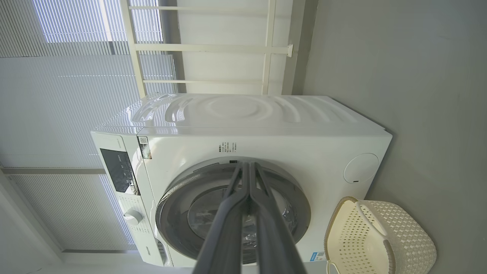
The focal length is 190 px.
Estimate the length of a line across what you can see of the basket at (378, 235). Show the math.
Real span: about 27.8 cm
Endpoints: (325, 235), (427, 235)
Apparent span = 427 - 325 = 102 px
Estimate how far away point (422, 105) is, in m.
0.43
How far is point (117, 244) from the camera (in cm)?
153.5
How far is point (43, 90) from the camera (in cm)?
101.8
